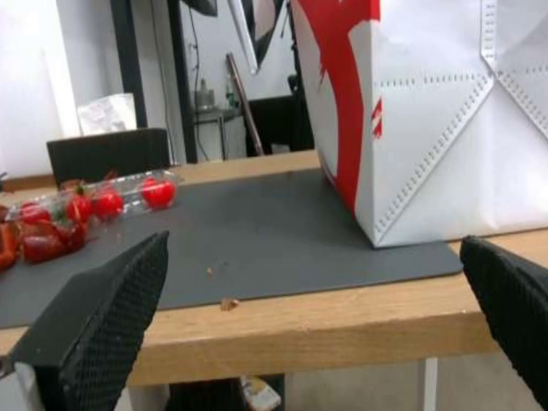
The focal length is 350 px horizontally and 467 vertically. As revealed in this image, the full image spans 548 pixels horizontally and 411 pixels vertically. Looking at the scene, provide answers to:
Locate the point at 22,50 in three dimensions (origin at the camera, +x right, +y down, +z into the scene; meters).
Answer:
(-0.584, -0.269, 0.840)

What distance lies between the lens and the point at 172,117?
1371 mm

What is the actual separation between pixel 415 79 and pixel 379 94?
0.089 feet

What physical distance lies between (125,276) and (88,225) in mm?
408

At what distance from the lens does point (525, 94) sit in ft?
0.845

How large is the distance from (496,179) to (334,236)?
0.431 ft

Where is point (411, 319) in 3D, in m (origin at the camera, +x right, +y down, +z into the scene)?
(0.076, 0.047, 0.191)

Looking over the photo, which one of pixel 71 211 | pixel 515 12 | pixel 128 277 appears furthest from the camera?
pixel 71 211

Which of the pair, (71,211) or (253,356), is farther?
(71,211)

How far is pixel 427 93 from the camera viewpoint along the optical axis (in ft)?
0.846

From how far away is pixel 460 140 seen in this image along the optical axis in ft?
0.861

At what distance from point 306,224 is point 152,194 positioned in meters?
0.243

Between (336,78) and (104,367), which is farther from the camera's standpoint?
(336,78)

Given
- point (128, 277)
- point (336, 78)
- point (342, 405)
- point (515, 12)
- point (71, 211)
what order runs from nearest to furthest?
point (128, 277), point (515, 12), point (336, 78), point (71, 211), point (342, 405)

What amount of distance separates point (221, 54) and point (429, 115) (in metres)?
2.819

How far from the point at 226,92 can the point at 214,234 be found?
8.799 feet

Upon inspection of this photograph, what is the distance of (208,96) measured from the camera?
2.114 m

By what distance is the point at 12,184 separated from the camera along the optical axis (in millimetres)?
858

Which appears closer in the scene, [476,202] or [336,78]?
[476,202]

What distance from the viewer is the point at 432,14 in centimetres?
25.1

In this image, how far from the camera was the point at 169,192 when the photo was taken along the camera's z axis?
0.496 meters

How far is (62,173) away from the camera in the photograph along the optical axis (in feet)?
2.549

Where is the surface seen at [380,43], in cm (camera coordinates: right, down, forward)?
(7.6, -8.6, 25.3)
